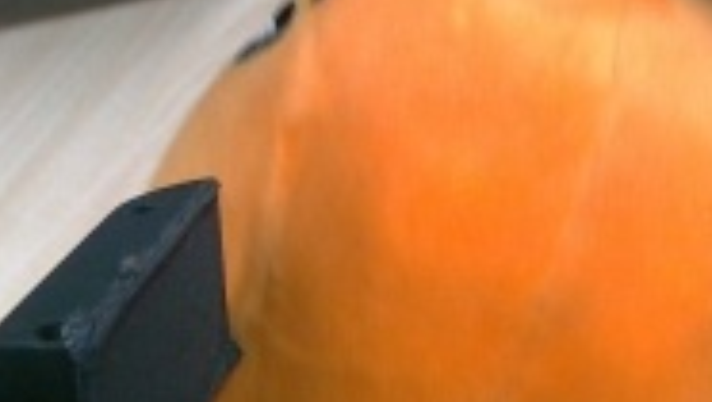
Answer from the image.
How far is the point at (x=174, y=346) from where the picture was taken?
About 7.9 cm
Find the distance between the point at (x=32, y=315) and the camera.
About 6.9 cm
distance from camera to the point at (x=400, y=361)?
About 8.1 cm
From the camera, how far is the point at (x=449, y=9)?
About 8.1 cm
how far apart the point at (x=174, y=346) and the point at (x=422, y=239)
About 2.5 cm
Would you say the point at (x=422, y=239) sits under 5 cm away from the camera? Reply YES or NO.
NO
